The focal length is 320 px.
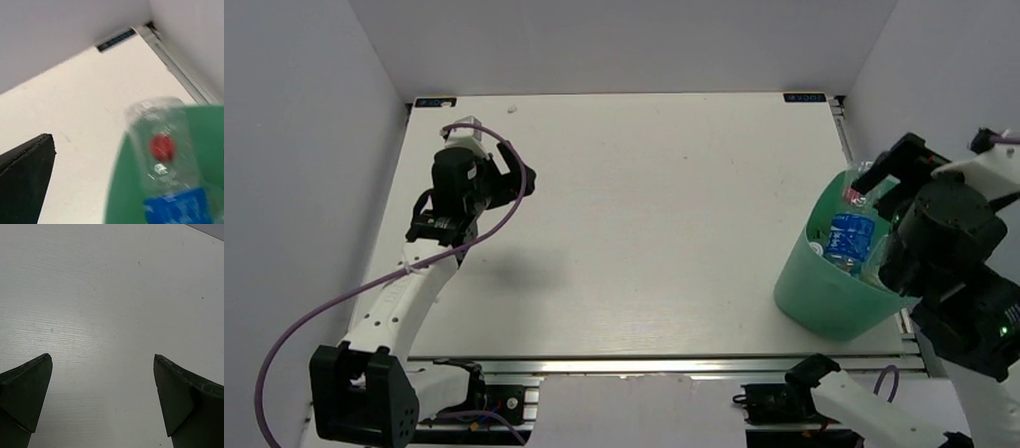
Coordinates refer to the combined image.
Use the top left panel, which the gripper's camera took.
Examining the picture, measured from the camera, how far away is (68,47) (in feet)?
2.688

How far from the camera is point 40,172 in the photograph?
137 mm

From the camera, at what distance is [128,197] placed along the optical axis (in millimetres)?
365

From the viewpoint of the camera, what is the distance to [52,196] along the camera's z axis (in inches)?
25.17

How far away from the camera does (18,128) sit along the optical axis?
76.0 cm

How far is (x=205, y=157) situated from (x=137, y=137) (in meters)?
0.128

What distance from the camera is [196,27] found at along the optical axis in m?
0.612

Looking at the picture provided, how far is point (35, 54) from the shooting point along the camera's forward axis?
800mm

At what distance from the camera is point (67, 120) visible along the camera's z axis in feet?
2.404

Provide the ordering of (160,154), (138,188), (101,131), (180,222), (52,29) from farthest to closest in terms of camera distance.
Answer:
(52,29) > (101,131) > (138,188) > (160,154) > (180,222)

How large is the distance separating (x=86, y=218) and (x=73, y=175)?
0.310ft

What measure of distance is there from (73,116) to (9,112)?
0.171 meters

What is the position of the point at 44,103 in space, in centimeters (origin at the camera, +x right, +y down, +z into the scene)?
(-15.7, -2.0, 77.9)

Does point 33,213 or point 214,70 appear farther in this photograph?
point 214,70

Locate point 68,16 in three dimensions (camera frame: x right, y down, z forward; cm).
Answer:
(-10.1, -22.4, 75.8)

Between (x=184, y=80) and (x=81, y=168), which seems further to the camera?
(x=184, y=80)

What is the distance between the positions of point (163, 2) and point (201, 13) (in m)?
0.171

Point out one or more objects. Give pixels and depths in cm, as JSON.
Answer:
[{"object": "blue-labelled bottle", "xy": [174, 220], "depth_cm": 29.1}]
